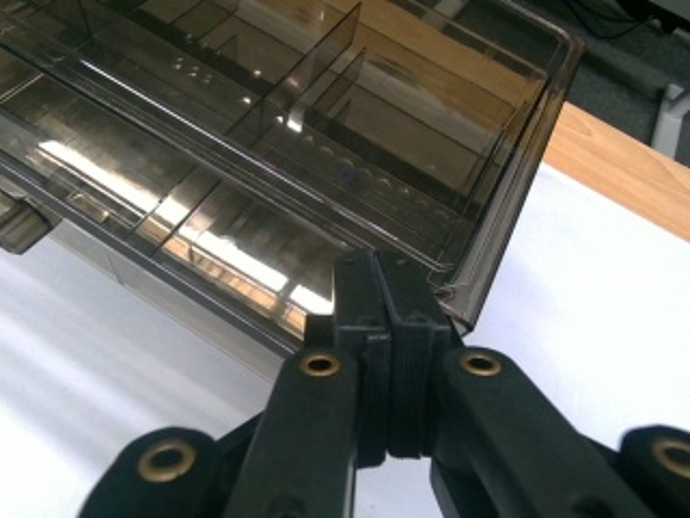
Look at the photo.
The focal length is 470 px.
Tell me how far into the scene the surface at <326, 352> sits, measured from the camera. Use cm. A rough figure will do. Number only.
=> 7
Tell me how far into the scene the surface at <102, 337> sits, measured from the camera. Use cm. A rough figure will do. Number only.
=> 19
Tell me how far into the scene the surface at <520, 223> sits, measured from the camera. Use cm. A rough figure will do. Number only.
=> 26
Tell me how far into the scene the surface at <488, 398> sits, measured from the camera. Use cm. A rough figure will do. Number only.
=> 6
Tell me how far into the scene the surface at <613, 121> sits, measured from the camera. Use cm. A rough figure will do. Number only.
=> 141
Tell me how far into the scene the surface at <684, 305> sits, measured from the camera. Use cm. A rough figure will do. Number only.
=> 26
